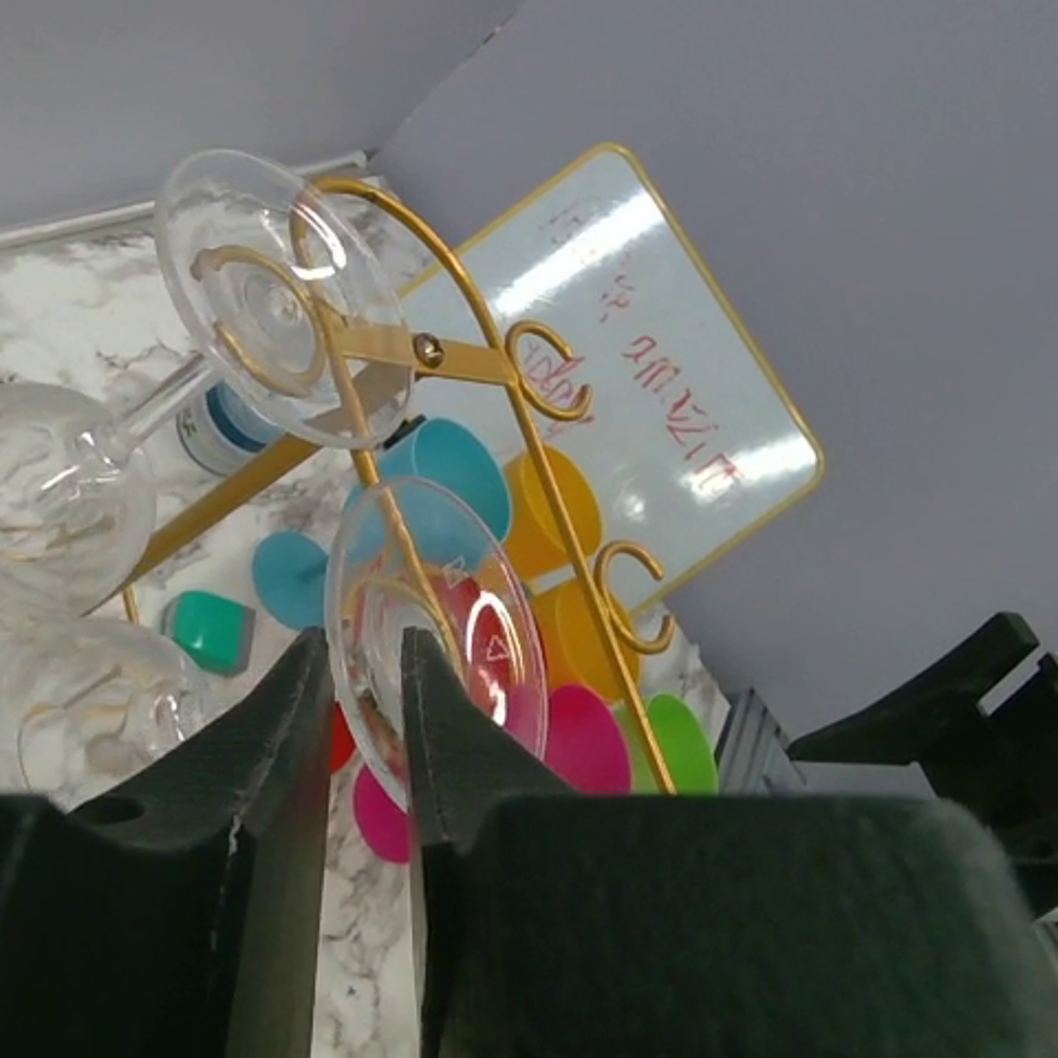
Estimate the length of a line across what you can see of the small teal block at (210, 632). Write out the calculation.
Real span ≈ 5.6 cm
Edges: (162, 615), (249, 646)
Span in pixels = sqrt((249 - 162)^2 + (646 - 615)^2) = 92 px
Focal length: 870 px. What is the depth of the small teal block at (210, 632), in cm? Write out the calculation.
Depth = focal length * real span / span in pixels = 870 * 5.6 / 92 = 53.0 cm
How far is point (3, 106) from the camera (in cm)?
45.1
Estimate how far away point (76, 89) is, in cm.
48.1
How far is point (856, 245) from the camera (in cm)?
77.7
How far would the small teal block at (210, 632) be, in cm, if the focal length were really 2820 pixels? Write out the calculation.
Depth = focal length * real span / span in pixels = 2820 * 5.6 / 92 = 171.7 cm
